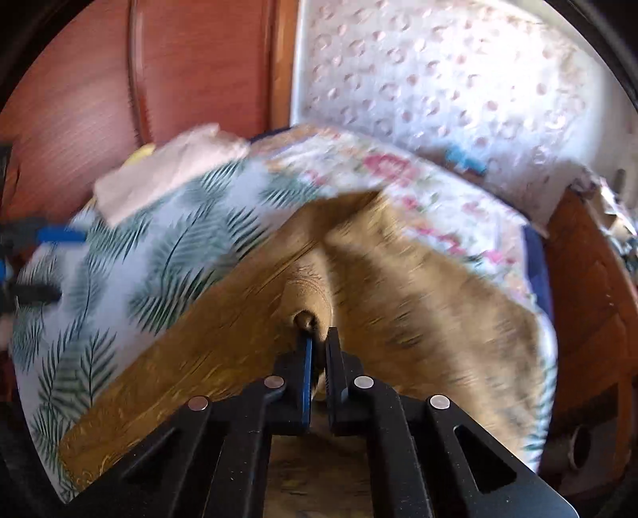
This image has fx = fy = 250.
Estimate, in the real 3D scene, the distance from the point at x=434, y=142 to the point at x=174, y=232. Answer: Approximately 1871 millimeters.
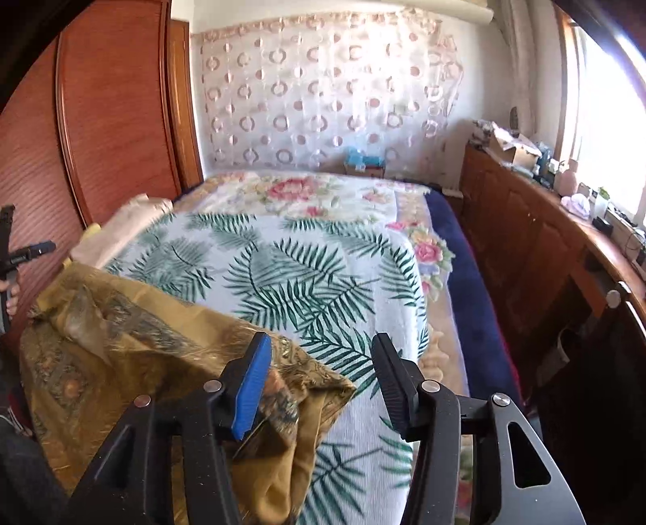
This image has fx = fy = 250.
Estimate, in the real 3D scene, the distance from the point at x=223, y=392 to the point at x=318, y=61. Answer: Approximately 2132 millimeters.
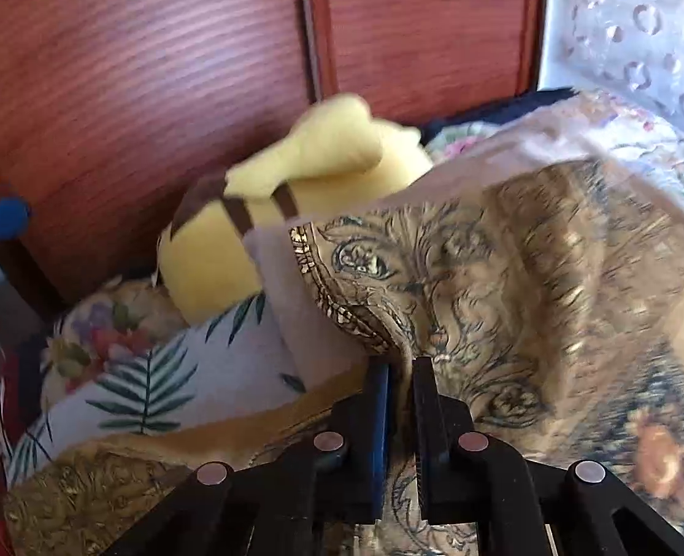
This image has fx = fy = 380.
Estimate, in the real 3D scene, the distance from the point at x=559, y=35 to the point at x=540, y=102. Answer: Approximately 1125 millimeters.
